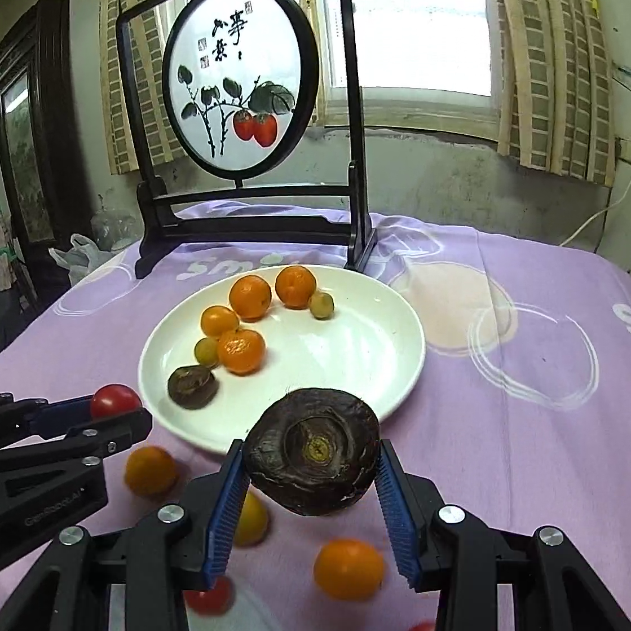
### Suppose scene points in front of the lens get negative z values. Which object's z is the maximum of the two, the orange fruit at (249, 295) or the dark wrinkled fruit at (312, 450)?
the dark wrinkled fruit

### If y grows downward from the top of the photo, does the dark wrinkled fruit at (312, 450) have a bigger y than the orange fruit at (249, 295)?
yes

